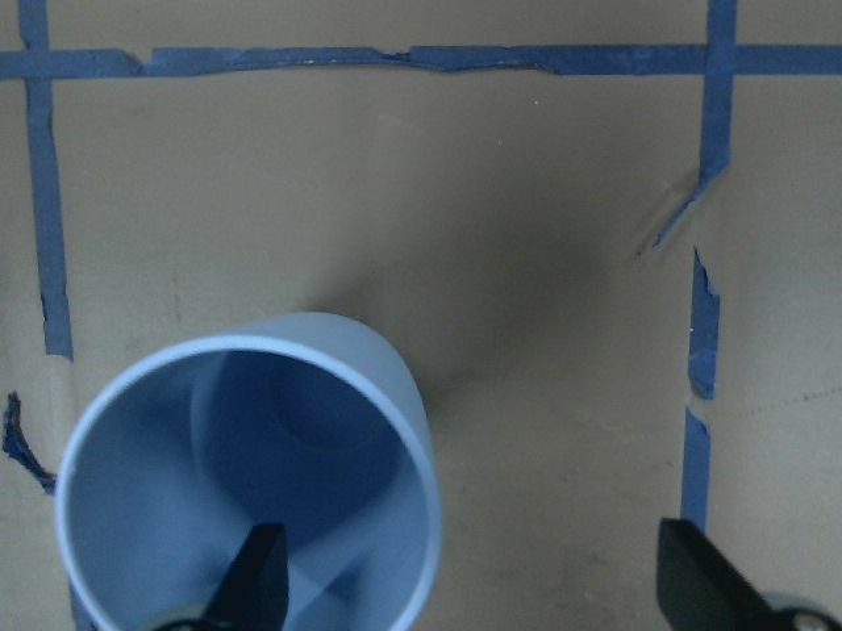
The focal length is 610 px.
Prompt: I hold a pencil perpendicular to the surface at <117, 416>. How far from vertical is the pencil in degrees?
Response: 88 degrees.

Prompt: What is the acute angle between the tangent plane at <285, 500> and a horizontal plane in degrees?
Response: 83 degrees.

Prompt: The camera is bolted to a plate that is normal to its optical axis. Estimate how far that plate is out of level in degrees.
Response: 9 degrees.

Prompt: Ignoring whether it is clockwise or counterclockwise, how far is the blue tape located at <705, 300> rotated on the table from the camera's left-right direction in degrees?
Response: 89 degrees.

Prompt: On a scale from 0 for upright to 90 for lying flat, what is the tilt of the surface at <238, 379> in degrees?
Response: 11 degrees.

